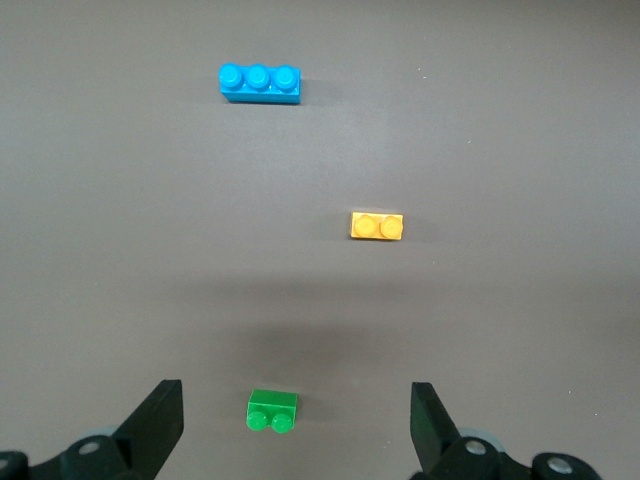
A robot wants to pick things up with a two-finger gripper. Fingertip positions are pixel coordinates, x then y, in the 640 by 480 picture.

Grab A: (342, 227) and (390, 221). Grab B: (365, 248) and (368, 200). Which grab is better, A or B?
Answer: B

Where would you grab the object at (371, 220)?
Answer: [[373, 244], [375, 205]]

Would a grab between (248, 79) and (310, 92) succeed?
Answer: No

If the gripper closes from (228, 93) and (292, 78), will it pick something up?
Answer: No

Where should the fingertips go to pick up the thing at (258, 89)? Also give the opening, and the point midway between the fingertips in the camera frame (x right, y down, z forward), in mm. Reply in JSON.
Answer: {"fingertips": [[250, 53], [270, 118]], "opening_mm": 81, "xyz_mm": [-77, -194, 474]}

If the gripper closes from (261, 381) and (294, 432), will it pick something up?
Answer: Yes

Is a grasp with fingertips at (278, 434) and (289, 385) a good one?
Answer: Yes

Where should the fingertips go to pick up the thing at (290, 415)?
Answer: [[267, 431], [284, 387]]

